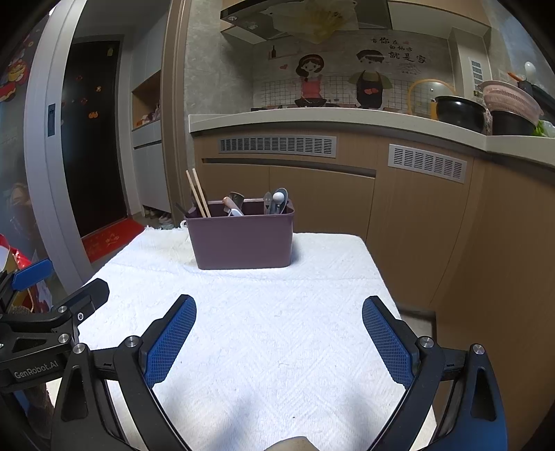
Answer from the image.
Prompt: I need to know which of the surface at (223,135) and the surface at (347,245) is farther from the camera. Reply in plain English.
Response: The surface at (223,135) is more distant.

Prompt: does the surface at (428,213) exceed 30 centimeters in distance from the camera
Response: yes

Prompt: Along the viewing direction, how far away is the surface at (332,316)? Reply in plain English.
Response: Approximately 28.0 centimeters.

Prompt: Is the surface at (253,193) out past 70 centimeters from the camera?
Response: yes

